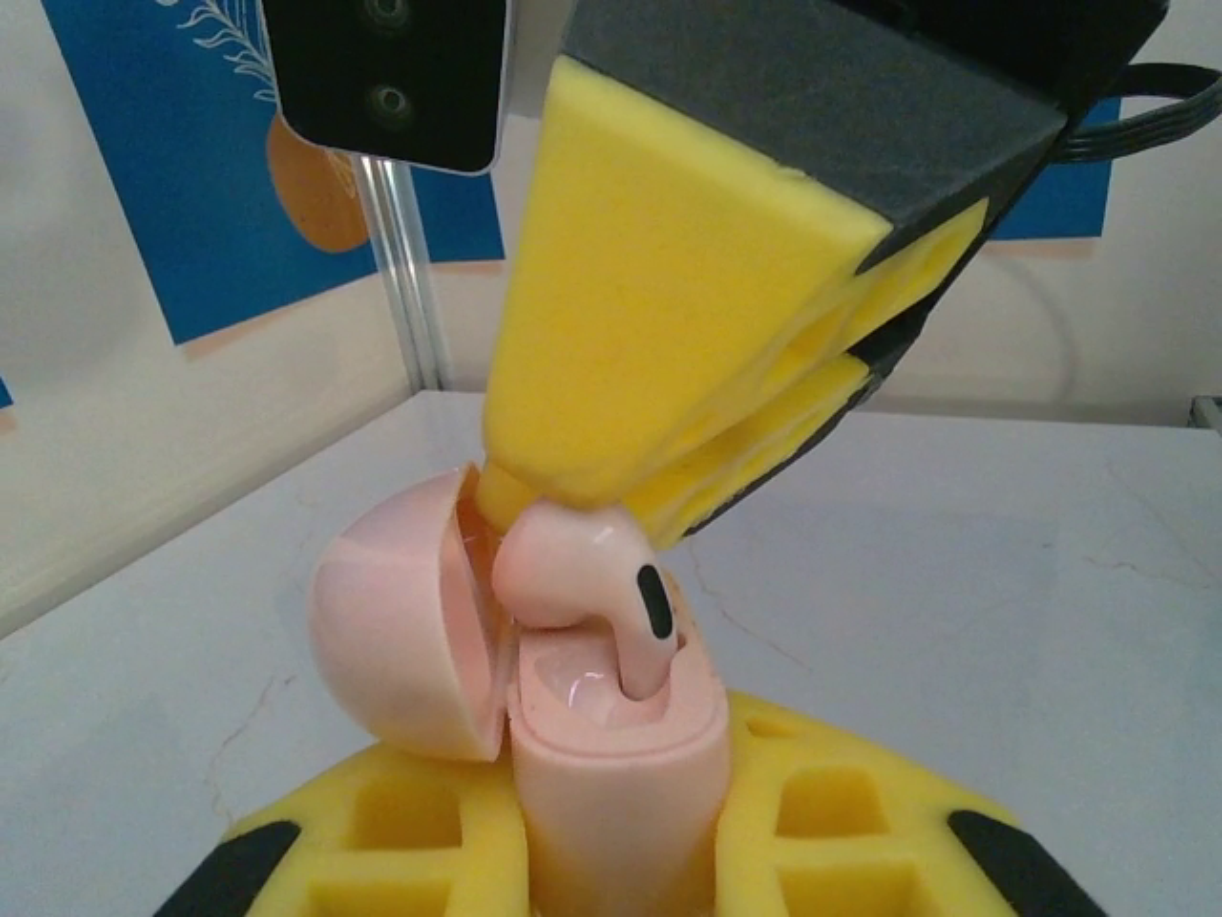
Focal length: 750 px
At full length, the lid measures close to 1.0 inches.
The breadth of the lid is about 0.7 inches.
